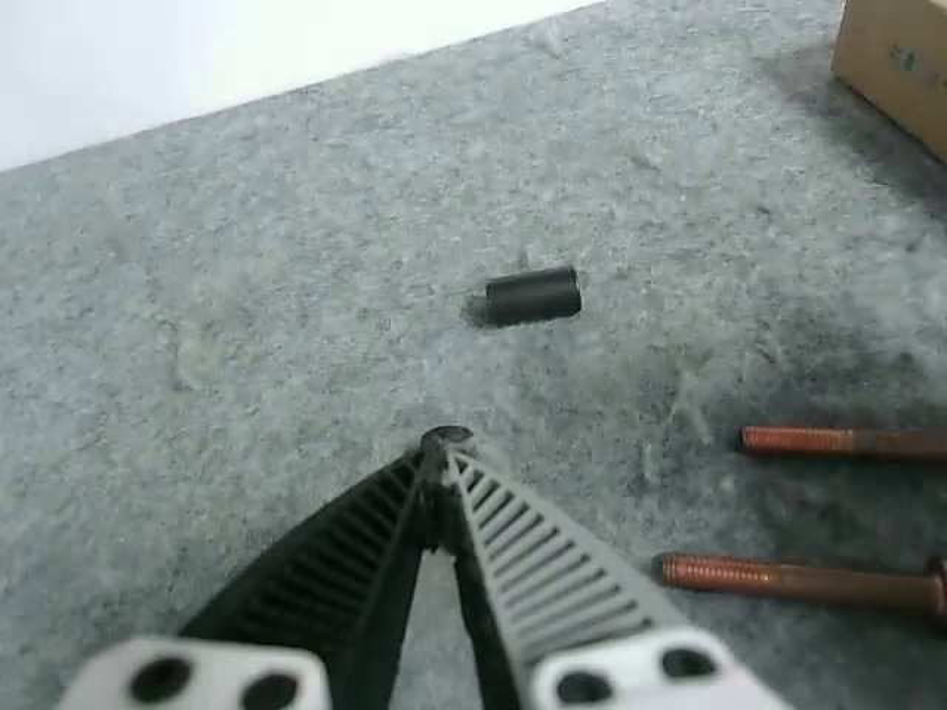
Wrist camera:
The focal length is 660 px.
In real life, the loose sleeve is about 3.5 centimeters long.
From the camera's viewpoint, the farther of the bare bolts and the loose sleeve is the loose sleeve.
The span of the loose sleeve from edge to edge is 1.8 centimeters.
